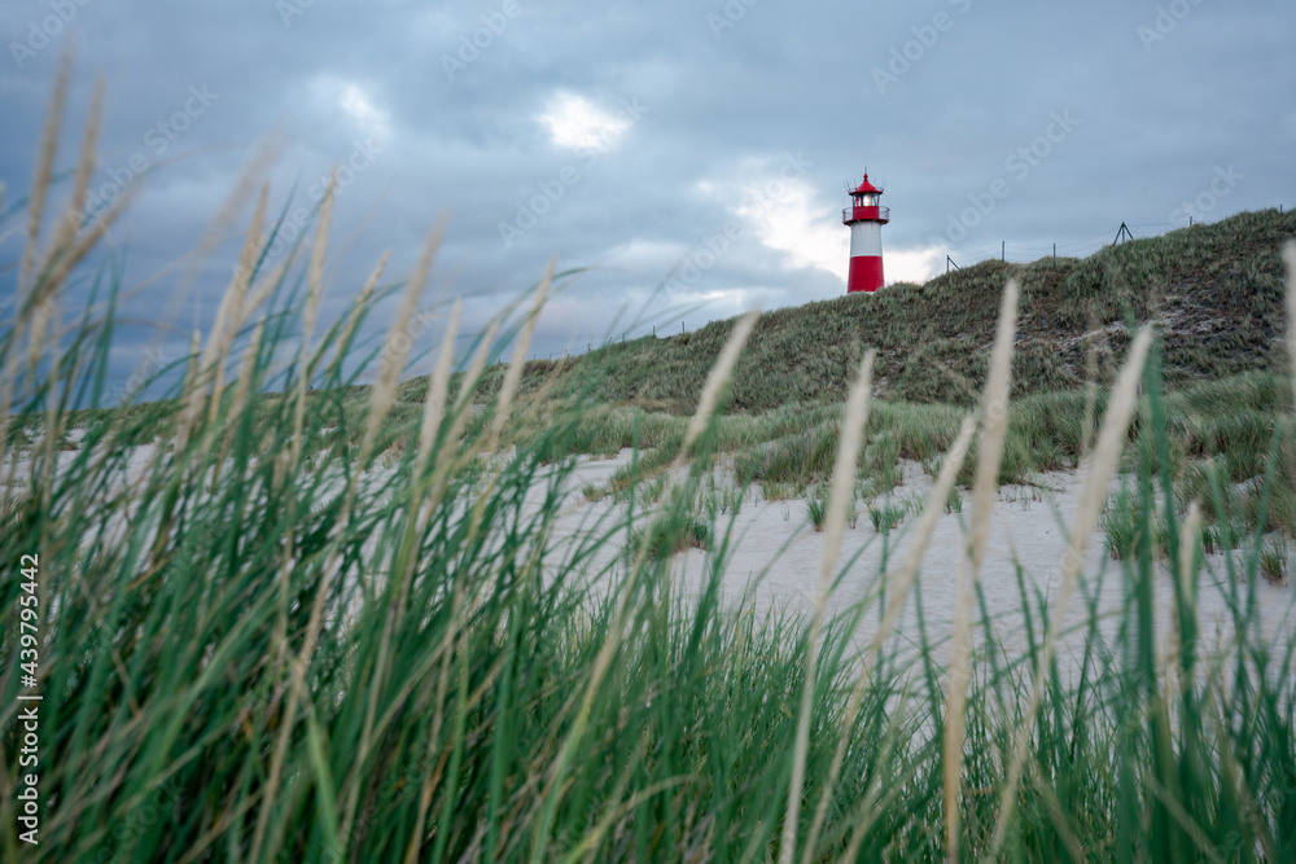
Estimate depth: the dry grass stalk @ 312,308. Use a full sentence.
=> The range from the camera to the dry grass stalk @ 312,308 is 86.3 cm.
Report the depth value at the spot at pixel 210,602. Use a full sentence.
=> The spot at pixel 210,602 has a depth from the camera of 83.5 cm.
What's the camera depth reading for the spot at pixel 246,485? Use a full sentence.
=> The depth of the spot at pixel 246,485 is 84.2 cm.
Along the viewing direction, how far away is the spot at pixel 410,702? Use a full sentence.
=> Measured from the camera, the spot at pixel 410,702 is 83.8 cm away.
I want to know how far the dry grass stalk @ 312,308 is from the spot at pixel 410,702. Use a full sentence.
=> A straight line from the dry grass stalk @ 312,308 to the spot at pixel 410,702 would be 37.7 cm long.
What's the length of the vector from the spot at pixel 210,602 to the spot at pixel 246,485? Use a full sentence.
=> The straight-line distance between the spot at pixel 210,602 and the spot at pixel 246,485 is 11.1 cm.
